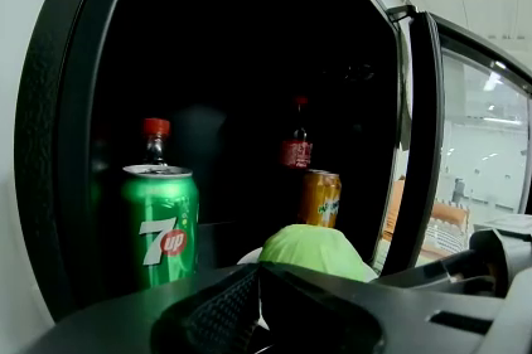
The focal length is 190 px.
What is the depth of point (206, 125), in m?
0.319
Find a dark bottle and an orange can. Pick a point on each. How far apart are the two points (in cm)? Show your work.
Dark bottle: pixel (296, 145), depth ≈ 30.7 cm
Orange can: pixel (322, 198), depth ≈ 25.9 cm
Gap in the image plane ≈ 8.4 cm
Depth gap = 30.7 − 25.9 = 4.8 cm
Distance = √(gap in the image plane² + depth gap²) = √(8.4² + 4.8²) = 9.7 cm
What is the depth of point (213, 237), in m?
0.315
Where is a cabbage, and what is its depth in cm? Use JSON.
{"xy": [315, 251], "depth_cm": 13.9}
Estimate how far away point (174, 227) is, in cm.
12.0
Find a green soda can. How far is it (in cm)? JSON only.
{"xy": [160, 226], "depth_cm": 11.4}
